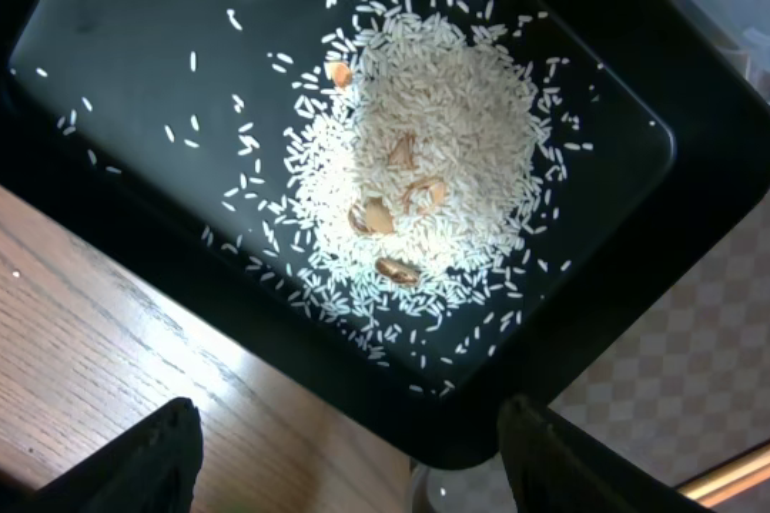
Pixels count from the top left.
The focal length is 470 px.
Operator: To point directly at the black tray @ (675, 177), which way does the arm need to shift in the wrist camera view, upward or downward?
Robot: up
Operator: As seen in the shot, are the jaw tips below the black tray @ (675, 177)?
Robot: yes
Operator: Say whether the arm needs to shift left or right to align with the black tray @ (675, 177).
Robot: right
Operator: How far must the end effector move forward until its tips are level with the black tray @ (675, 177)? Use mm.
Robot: 125 millimeters
